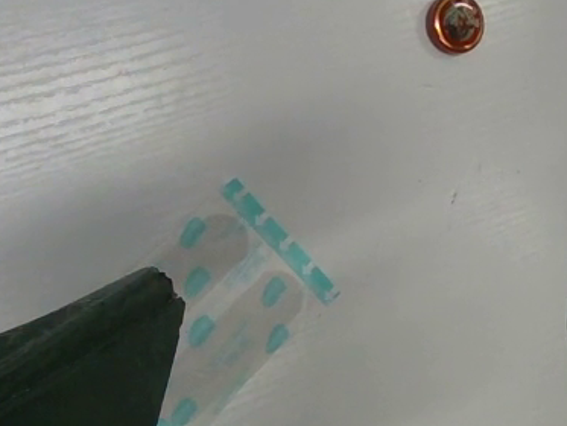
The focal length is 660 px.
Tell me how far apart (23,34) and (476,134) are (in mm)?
183

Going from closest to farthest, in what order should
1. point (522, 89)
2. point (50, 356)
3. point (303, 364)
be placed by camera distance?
1. point (50, 356)
2. point (303, 364)
3. point (522, 89)

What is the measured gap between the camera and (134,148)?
25.0 cm

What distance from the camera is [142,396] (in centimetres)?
13.4

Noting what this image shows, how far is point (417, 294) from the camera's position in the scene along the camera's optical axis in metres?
0.286

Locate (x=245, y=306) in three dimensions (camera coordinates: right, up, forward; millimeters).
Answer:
(-14, -37, 265)

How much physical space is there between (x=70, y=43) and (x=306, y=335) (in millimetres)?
140

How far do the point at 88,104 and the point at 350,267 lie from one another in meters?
0.118

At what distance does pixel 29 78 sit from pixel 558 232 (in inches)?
9.27

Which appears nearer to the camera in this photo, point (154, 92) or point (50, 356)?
point (50, 356)

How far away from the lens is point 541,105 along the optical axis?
0.299 meters

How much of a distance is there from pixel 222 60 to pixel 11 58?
0.071m

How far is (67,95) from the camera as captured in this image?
0.799 ft

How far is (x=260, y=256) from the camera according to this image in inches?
10.46

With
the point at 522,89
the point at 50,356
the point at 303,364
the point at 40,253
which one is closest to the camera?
the point at 50,356

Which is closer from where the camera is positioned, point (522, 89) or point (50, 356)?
point (50, 356)

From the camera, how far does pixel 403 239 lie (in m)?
0.283

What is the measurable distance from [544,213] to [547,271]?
0.093 ft

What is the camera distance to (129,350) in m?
0.128

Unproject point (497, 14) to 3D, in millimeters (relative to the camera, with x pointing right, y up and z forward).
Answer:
(98, 91, 289)

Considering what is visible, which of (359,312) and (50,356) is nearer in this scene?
(50,356)

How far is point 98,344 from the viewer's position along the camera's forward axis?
0.116 m

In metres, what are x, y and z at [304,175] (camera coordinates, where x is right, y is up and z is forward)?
(0.009, 0.015, 0.269)
